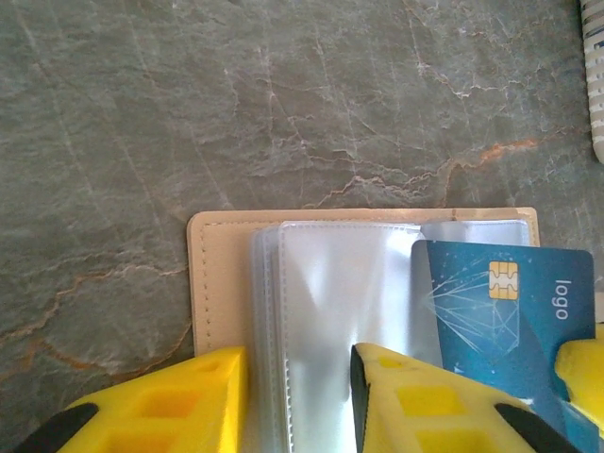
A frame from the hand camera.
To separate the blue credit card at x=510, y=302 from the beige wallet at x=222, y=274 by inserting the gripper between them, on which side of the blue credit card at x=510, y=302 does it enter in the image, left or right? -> left
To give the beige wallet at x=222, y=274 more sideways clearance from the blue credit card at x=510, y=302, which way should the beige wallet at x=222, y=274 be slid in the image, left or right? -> left
